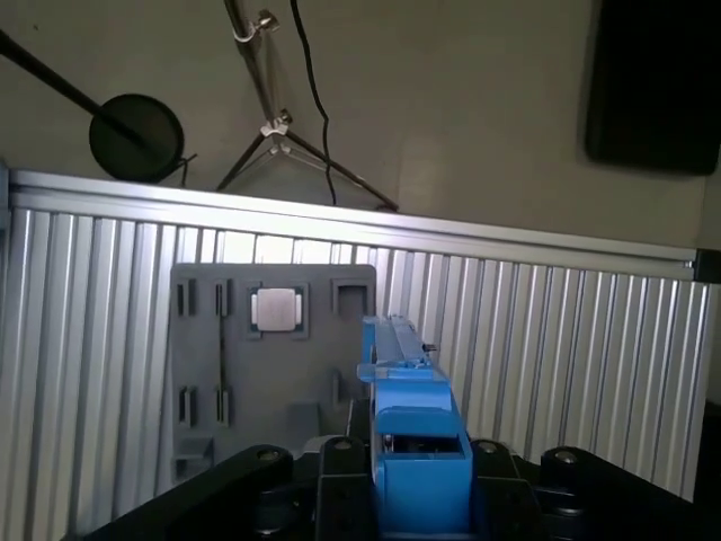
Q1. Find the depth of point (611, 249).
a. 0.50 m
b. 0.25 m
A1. a

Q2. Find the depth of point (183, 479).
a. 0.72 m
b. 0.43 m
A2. b

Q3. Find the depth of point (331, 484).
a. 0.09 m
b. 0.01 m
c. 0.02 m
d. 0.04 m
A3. a

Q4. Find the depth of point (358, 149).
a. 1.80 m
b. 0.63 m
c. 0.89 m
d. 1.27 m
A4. d

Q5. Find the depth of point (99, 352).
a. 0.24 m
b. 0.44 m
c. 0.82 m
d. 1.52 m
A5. b

